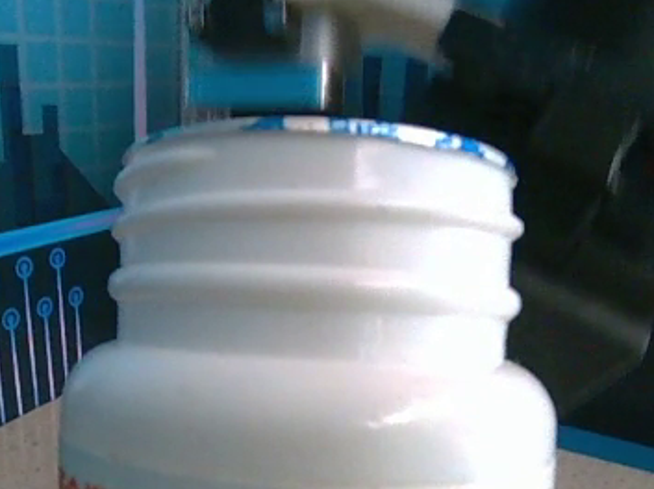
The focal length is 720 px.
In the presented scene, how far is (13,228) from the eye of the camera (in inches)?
21.71

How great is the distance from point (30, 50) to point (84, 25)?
62 millimetres

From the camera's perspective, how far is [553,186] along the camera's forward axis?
14.3 cm

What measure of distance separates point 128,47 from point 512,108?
56.4cm

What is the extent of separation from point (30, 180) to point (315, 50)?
45.5 centimetres

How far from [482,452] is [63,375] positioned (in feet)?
2.066

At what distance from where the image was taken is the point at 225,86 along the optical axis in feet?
0.587

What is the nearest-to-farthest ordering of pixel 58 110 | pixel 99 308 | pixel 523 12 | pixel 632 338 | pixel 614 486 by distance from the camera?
pixel 632 338 → pixel 523 12 → pixel 614 486 → pixel 58 110 → pixel 99 308

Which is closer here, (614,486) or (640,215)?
(640,215)

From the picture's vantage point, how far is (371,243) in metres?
0.049

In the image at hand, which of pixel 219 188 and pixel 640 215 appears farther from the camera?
pixel 640 215

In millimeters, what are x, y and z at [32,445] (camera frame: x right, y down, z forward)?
(-229, 156, 533)

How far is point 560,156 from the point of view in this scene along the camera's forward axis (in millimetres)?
133

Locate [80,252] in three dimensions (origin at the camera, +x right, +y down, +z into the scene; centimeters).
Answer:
(-21.7, 0.7, 62.3)

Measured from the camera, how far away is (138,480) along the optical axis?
0.152 ft

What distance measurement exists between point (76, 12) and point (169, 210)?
597 millimetres

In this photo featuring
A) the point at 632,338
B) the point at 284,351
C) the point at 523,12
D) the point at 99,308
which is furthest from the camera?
the point at 99,308

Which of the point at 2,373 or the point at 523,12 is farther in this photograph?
the point at 2,373

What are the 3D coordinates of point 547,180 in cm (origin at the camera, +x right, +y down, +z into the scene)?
(4.2, -1.2, 14.2)

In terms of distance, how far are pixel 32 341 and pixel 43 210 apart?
11.0 centimetres

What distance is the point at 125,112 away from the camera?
2.145 feet

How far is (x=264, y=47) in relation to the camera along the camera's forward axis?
172mm

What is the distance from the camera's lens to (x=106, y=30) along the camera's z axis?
0.620 metres
